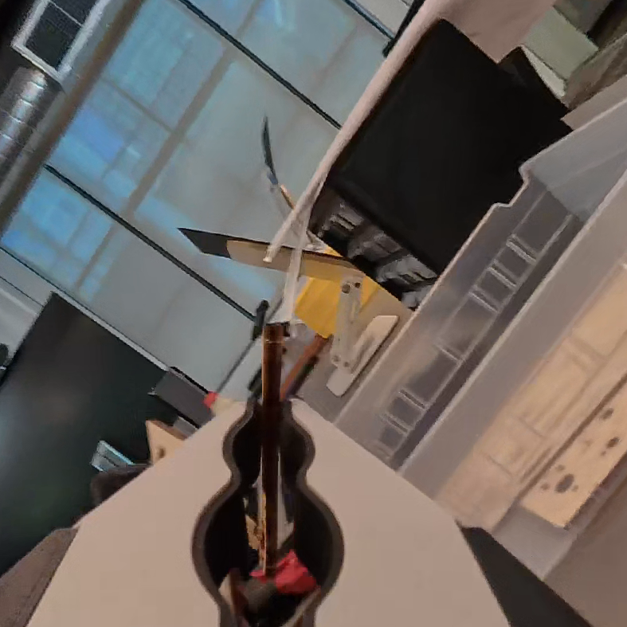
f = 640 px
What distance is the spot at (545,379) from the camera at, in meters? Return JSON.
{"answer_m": 0.318}

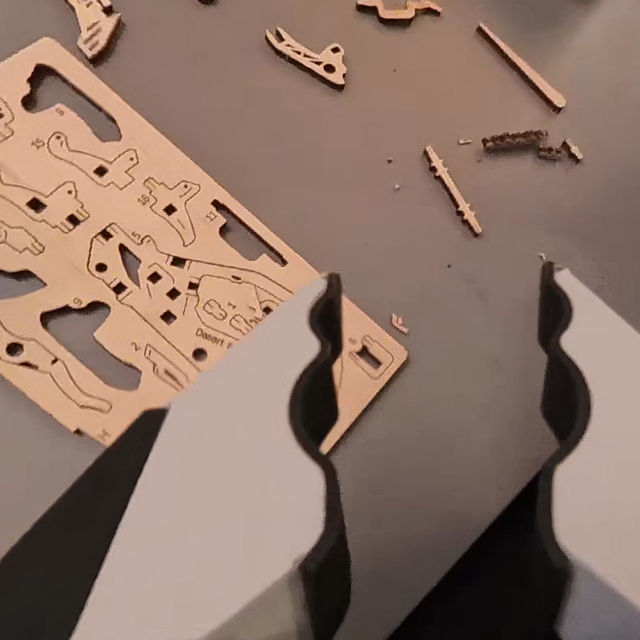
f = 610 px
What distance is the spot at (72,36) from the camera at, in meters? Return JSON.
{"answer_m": 0.245}

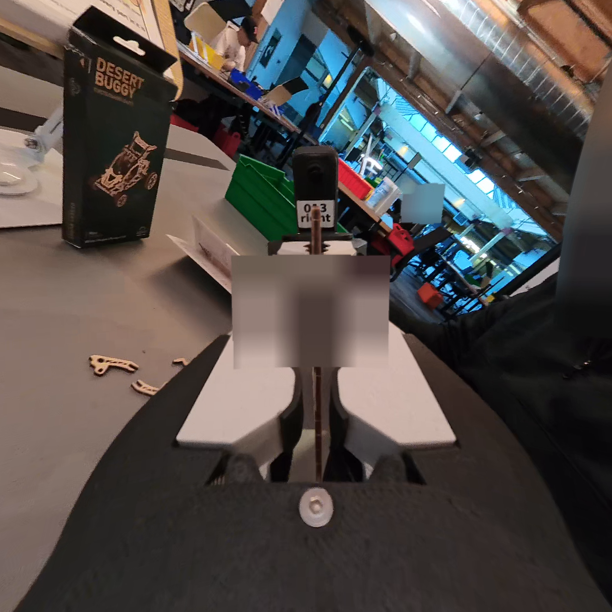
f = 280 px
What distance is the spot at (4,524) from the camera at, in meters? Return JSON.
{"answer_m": 0.156}

